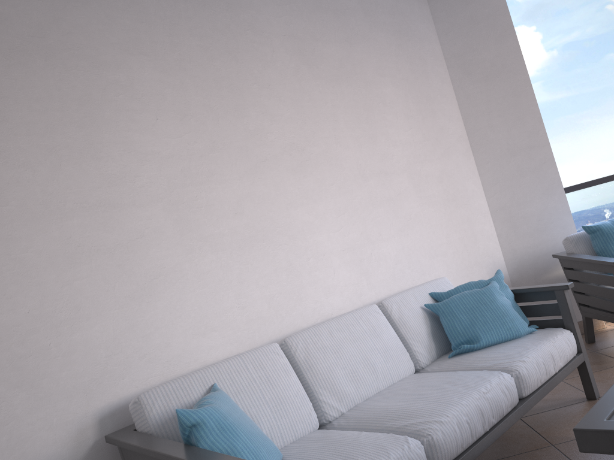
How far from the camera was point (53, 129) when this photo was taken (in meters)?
2.00

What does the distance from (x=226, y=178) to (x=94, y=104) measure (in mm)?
650

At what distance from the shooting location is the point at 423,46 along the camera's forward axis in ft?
13.1

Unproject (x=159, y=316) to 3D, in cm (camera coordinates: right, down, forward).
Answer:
(-59, 34, 211)

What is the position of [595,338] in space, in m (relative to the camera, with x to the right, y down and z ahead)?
(2.00, 0.75, 3.69)

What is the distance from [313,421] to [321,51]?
2.12 meters

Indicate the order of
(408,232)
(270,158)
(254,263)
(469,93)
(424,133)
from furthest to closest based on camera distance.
(469,93)
(424,133)
(408,232)
(270,158)
(254,263)

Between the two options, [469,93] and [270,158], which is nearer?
[270,158]

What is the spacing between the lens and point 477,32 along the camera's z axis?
13.6 feet

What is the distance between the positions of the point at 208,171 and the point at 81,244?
0.68 m

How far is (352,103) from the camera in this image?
3.25 meters

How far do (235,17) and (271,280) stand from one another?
1381mm

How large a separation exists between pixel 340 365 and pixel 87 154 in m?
1.36

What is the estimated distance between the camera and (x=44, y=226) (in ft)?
6.25

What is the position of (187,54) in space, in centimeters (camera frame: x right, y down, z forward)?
(-56, -83, 250)

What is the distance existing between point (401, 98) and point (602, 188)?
79.9 inches

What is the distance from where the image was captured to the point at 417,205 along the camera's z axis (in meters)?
3.45

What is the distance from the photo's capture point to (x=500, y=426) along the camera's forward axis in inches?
81.4

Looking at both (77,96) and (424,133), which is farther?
(424,133)

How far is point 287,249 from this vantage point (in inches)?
104

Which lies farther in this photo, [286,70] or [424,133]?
[424,133]

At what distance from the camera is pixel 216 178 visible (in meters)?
2.45

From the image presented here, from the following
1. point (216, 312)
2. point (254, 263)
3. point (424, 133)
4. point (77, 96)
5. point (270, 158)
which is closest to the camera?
point (77, 96)
